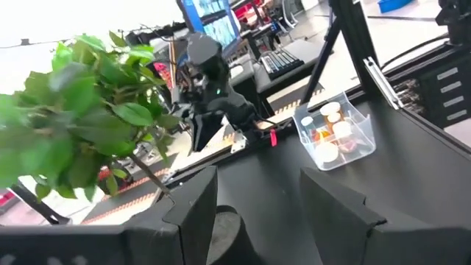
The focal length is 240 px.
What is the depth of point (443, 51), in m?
0.60
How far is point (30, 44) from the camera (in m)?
2.85
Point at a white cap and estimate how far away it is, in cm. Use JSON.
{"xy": [331, 107], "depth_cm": 56.4}
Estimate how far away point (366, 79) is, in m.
0.62
